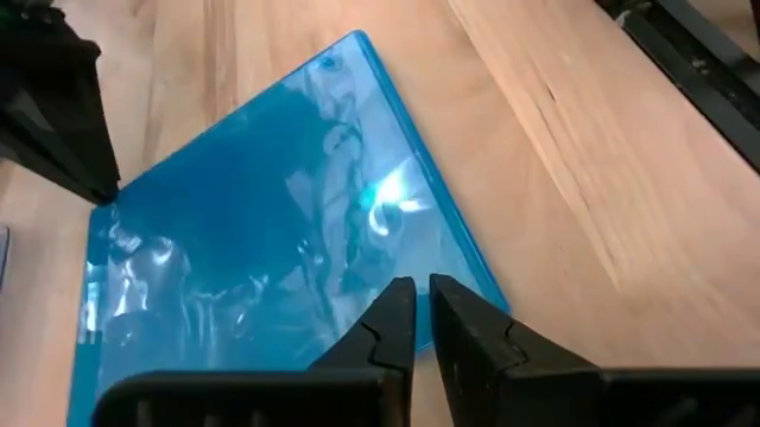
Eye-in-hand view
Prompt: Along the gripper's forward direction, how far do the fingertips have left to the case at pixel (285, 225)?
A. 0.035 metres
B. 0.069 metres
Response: B

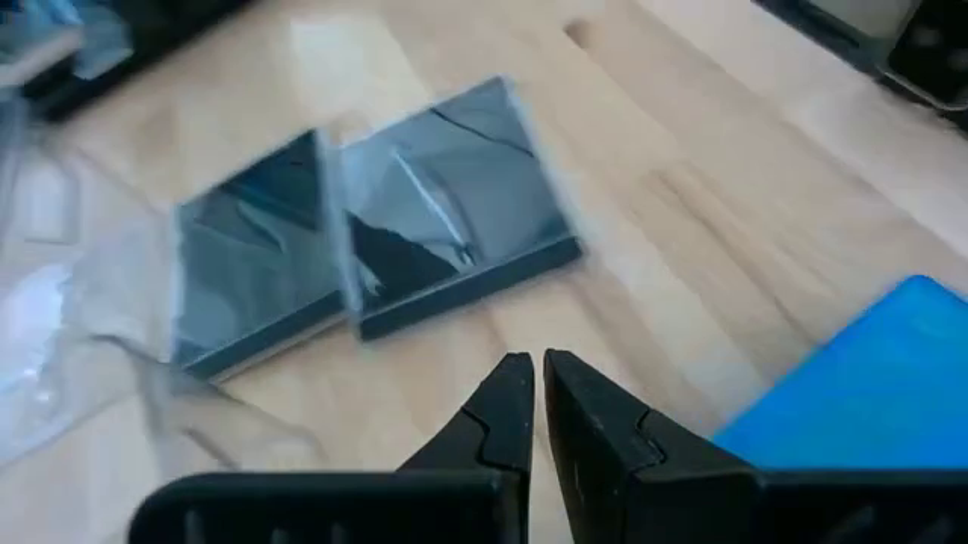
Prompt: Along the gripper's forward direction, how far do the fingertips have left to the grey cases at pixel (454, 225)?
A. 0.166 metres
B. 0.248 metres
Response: A

